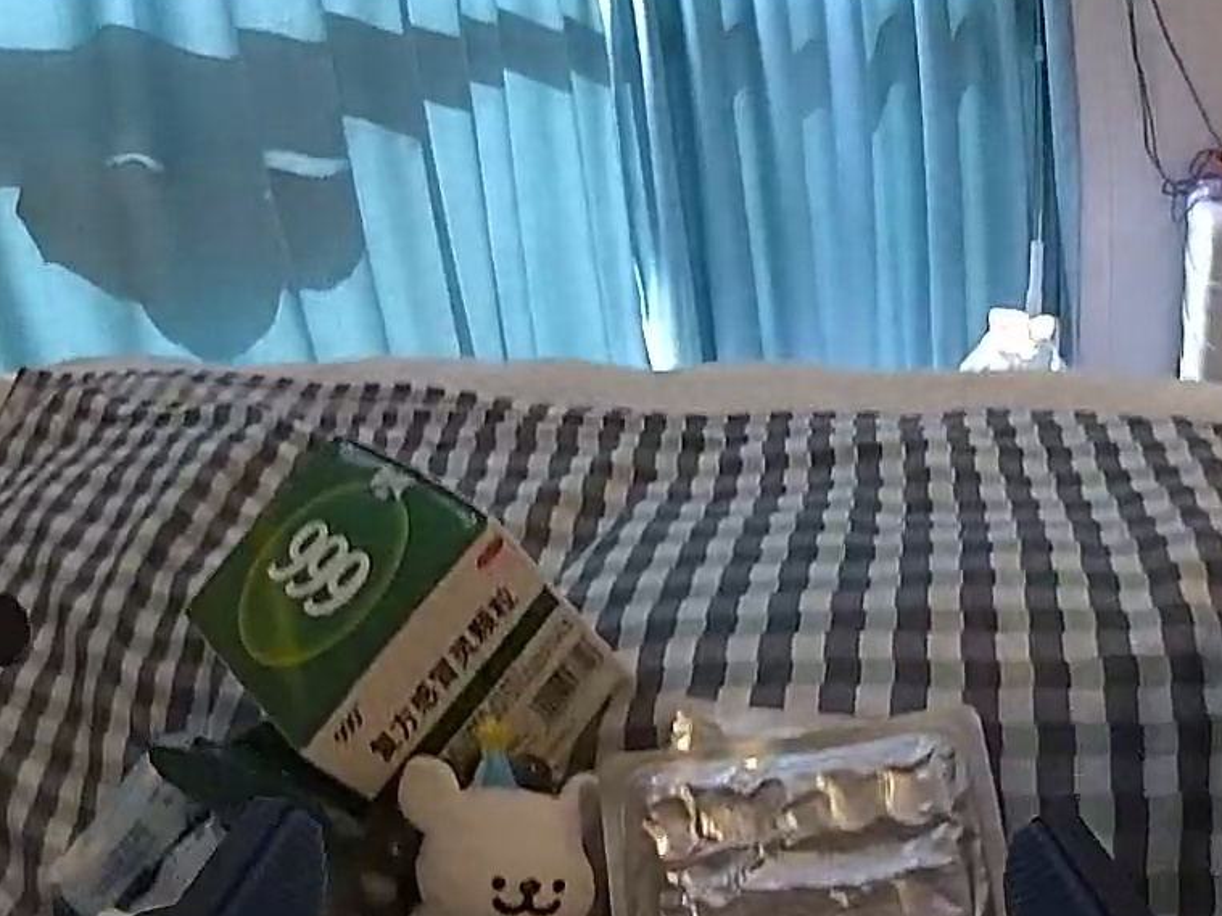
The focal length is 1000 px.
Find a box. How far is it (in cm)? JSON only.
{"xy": [377, 614], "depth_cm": 24.8}
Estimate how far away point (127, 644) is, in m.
0.364
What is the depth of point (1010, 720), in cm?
24.9
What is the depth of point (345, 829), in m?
0.245
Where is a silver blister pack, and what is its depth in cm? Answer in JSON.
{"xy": [833, 860], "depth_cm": 23.1}
